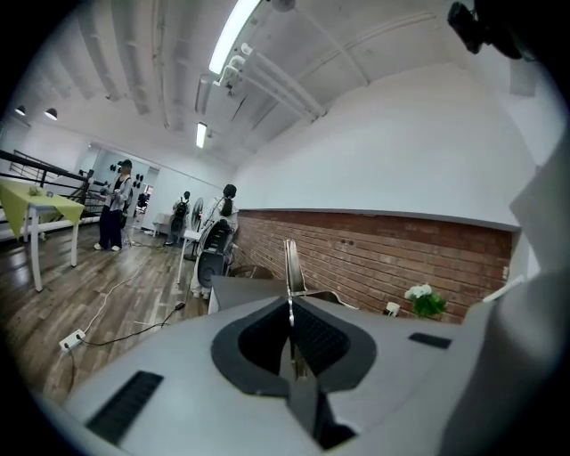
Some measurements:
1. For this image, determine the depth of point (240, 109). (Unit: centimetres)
197.1 cm
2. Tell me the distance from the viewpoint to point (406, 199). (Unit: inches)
24.1 in
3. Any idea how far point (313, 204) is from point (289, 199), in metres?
0.394 m
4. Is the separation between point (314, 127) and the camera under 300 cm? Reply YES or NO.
YES
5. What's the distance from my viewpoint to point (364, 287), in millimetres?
796 mm
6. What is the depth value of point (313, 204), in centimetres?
120.2 cm
